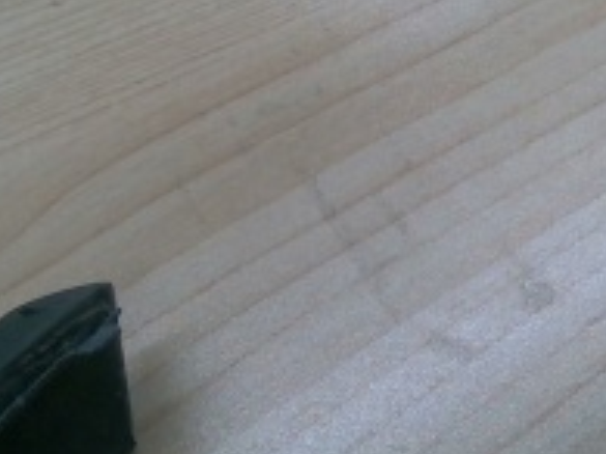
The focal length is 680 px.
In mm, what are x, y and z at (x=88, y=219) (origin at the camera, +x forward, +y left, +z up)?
(121, 36, 1)

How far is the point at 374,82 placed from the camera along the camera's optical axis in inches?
5.06

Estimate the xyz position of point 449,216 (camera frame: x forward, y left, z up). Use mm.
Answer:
(113, -25, 2)

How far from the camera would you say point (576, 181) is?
114 millimetres

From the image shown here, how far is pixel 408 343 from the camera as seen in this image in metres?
0.104

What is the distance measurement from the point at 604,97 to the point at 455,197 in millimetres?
36

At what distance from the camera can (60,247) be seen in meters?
0.119

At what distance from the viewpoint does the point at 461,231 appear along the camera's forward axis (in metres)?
0.112

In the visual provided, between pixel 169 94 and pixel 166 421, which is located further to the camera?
pixel 169 94

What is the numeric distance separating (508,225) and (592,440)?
0.037 m

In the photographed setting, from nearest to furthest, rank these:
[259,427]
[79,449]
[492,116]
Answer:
[79,449] → [259,427] → [492,116]

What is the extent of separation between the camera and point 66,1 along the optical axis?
0.482 feet

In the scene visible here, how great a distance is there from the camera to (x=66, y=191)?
0.125 metres

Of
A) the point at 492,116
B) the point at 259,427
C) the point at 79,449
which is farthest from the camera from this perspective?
the point at 492,116

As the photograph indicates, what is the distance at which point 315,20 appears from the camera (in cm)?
13.7

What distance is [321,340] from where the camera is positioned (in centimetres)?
10.6

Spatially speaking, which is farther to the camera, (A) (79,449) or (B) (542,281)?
(B) (542,281)

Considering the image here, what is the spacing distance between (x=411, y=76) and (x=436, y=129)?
0.043ft

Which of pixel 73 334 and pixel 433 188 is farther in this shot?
pixel 433 188

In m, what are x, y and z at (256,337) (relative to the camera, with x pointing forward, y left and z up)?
(0.108, 0.007, -0.018)

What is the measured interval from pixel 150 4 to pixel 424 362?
0.302ft

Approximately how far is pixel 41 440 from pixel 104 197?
2.34 inches

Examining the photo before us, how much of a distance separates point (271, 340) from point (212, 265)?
0.66 inches
